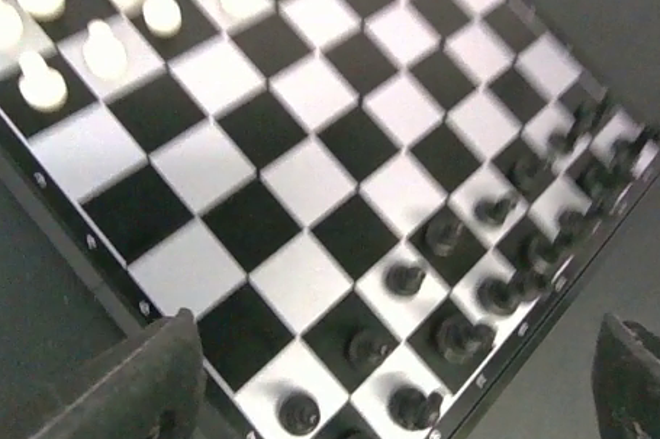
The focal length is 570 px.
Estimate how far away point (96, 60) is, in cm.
23.6
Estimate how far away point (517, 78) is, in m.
0.317
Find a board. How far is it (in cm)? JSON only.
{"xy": [276, 154], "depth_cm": 25.3}
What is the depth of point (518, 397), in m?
0.263
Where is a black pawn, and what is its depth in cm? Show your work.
Location: (299, 412)
Edges: (284, 399), (314, 429)
Size in pixels = sqrt((314 - 284)^2 + (429 - 399)^2) = 42 px
Actual size ≈ 1.6 cm
Distance from the camera = focal length * actual size / size in pixels = 570 * 1.6 / 42 = 21.7 cm
